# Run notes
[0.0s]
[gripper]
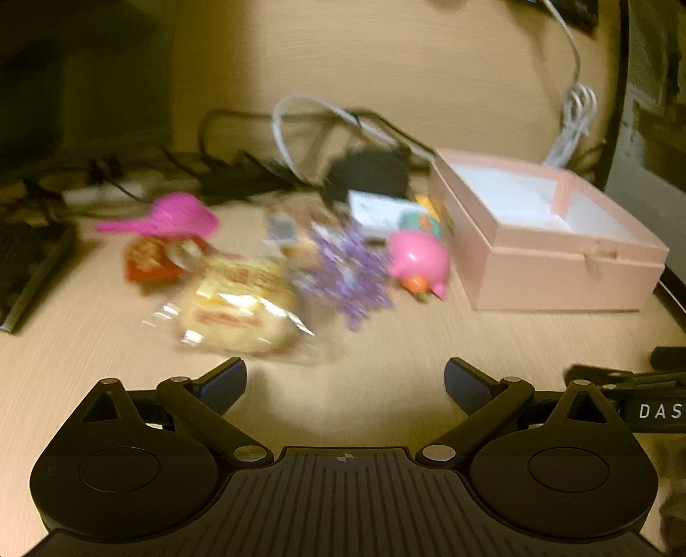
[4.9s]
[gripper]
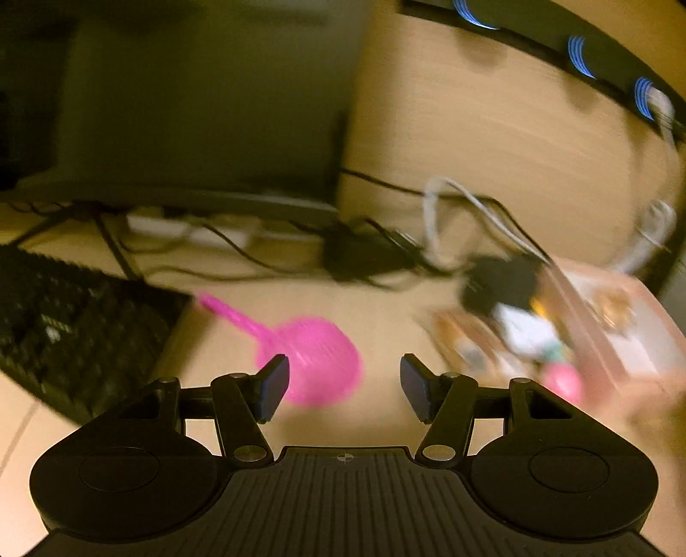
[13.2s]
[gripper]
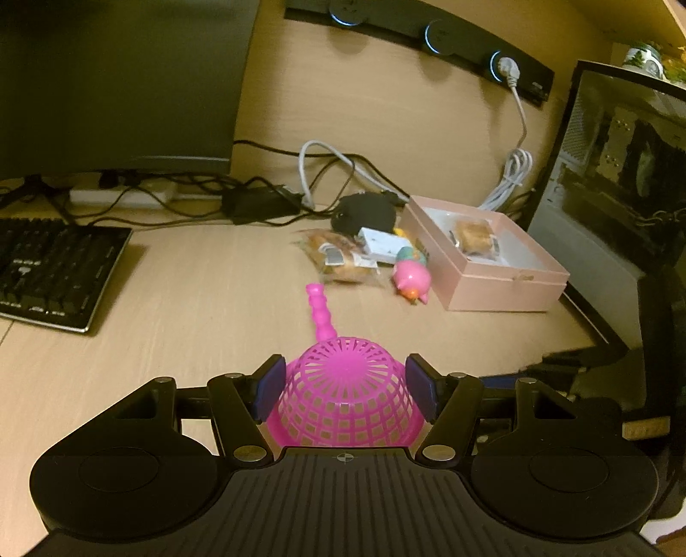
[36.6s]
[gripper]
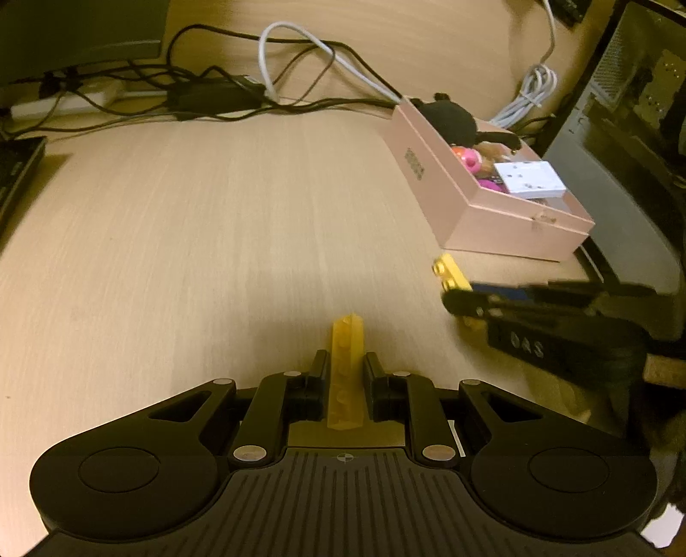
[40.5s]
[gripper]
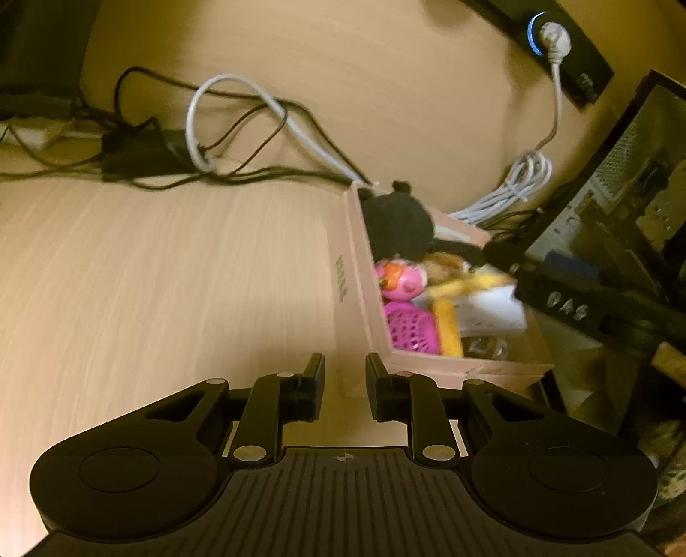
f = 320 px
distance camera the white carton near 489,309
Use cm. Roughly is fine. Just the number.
27

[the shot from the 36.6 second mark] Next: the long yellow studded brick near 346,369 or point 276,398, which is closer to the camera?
point 276,398

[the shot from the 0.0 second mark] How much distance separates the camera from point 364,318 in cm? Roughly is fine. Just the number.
21

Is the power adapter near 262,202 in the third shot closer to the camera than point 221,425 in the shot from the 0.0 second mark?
No

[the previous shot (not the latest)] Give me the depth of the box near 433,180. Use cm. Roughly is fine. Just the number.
28

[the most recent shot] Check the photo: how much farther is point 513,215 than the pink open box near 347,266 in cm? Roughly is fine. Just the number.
17

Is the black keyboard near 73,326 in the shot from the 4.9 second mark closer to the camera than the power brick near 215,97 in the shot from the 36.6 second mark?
Yes

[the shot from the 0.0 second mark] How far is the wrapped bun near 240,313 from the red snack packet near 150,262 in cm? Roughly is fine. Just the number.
10

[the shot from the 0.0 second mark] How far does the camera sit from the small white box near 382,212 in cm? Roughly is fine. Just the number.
29

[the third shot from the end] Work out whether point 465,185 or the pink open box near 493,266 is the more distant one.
point 465,185

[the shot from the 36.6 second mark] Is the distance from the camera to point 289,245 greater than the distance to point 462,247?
No

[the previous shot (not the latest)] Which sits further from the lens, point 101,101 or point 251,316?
point 101,101

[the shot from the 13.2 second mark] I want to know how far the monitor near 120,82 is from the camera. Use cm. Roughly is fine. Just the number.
24

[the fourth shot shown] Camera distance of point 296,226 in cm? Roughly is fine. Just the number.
24

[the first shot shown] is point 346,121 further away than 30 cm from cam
Yes

